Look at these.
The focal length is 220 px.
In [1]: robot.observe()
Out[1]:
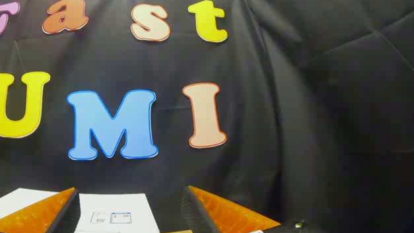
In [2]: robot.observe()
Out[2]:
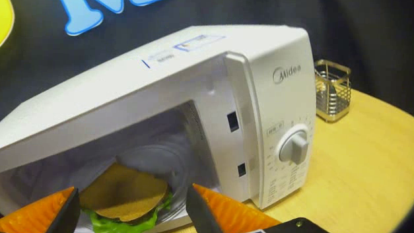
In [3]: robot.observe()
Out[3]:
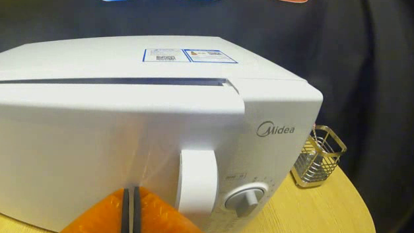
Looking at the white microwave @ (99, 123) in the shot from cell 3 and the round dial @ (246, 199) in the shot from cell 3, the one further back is the round dial.
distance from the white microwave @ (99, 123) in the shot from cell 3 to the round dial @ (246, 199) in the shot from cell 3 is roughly 0.14 m
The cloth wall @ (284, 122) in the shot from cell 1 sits 0.80 m from the camera.
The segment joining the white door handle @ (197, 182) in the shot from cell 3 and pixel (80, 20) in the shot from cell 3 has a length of 0.57 m.
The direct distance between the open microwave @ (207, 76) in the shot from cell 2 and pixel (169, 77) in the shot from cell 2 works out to 0.03 m.
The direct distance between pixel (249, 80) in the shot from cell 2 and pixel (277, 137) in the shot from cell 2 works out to 0.07 m.
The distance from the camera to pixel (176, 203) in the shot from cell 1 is 0.77 m.
